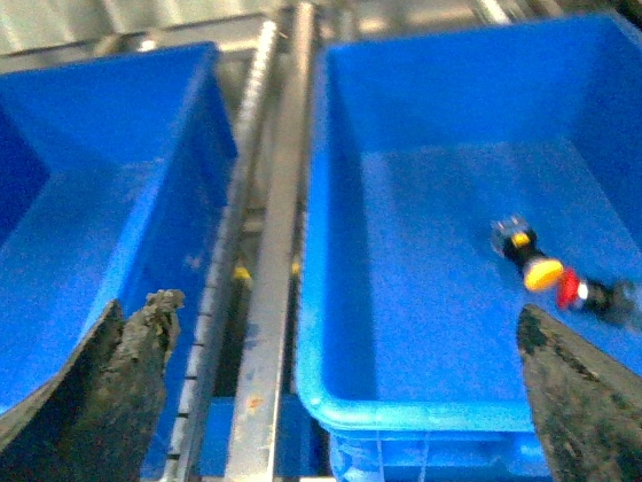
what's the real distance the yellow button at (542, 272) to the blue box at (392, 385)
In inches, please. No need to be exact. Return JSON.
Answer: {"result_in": 7}
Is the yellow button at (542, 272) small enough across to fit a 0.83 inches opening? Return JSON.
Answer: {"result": false}
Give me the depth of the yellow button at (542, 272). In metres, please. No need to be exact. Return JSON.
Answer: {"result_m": 0.44}
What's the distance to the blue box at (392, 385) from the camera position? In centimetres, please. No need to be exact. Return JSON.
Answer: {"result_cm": 41}
